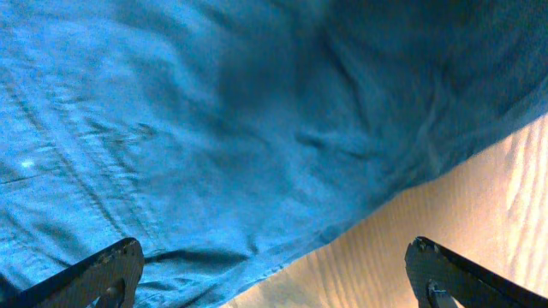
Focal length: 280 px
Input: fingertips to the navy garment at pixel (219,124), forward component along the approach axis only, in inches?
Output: 3 in
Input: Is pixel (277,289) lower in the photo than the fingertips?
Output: yes
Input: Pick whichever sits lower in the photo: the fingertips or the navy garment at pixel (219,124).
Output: the fingertips
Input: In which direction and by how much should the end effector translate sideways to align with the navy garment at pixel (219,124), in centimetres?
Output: 3 cm to the left
